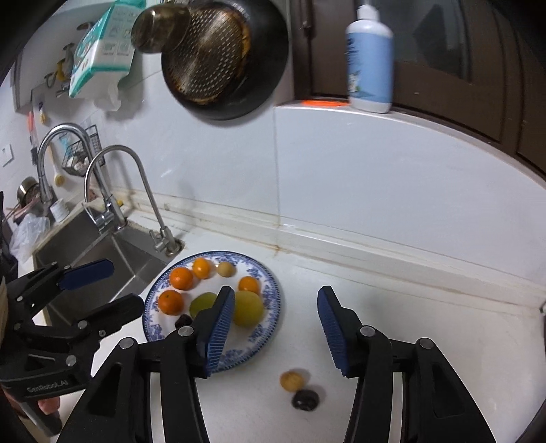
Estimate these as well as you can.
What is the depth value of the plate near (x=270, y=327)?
Its depth is about 25.6cm.

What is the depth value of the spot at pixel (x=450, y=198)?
Its depth is about 21.3cm.

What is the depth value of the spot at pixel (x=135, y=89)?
Its depth is about 30.3cm.

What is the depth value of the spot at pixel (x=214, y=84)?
Its depth is about 21.7cm.

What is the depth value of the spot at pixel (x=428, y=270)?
Its depth is about 27.8cm.

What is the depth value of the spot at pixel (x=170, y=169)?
Its depth is about 41.0cm.

